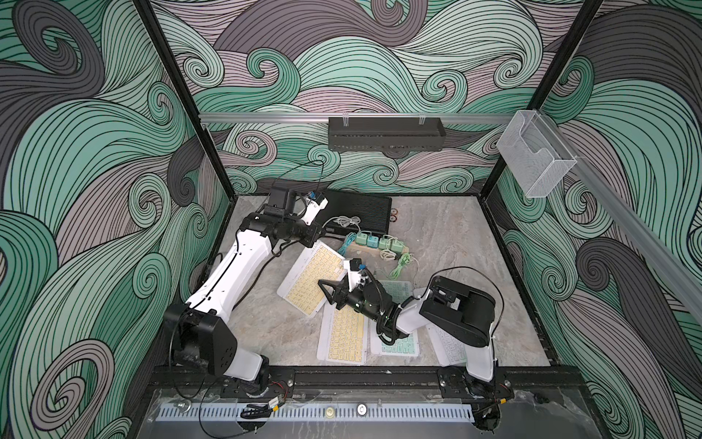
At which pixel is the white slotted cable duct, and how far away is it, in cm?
(164, 411), 71.0 cm
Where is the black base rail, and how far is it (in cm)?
(185, 379), 76.2 cm
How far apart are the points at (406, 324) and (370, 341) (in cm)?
24.1
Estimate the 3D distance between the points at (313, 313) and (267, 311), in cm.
16.1
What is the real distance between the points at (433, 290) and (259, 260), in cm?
36.9
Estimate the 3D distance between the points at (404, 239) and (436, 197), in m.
0.313
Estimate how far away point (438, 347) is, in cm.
81.0
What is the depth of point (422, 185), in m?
1.243
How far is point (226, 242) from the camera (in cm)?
107.4
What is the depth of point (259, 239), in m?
0.534
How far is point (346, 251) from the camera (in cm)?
102.3
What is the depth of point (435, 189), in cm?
126.3
